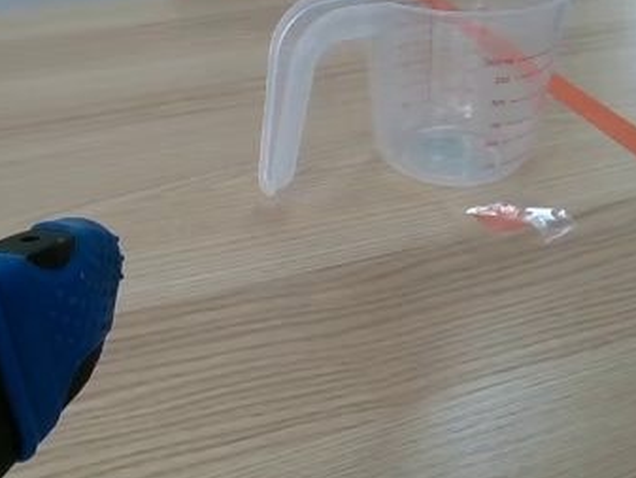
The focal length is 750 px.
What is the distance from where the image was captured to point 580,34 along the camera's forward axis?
50.2cm

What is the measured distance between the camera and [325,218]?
1.084 feet

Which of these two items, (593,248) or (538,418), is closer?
(538,418)

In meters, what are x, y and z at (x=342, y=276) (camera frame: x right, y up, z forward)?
(0.010, -0.015, 0.295)

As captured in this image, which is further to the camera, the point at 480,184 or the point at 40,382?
the point at 480,184

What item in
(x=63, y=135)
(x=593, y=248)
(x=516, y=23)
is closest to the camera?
(x=516, y=23)

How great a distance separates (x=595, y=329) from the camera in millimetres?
262

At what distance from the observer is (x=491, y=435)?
0.740 ft

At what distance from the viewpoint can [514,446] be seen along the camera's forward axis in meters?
0.222

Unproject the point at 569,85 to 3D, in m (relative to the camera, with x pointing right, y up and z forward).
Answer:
(0.148, 0.090, 0.435)

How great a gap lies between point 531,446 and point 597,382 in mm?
38

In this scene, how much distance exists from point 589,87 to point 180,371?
302 mm

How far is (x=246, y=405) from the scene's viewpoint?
0.242 meters

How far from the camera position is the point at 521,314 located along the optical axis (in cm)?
27.1

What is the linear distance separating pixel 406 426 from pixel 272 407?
0.044 meters

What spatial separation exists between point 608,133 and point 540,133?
0.035 m

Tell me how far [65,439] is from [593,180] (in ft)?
0.834

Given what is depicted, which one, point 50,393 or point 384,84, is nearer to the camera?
point 50,393

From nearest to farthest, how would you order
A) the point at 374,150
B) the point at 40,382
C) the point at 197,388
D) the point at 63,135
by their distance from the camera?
the point at 40,382 < the point at 197,388 < the point at 374,150 < the point at 63,135

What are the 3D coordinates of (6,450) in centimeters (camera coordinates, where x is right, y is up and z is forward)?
(-3.8, -2.6, 9.0)

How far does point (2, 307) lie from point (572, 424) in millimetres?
189

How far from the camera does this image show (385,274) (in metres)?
0.294

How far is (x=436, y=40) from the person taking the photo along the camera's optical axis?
0.291 m
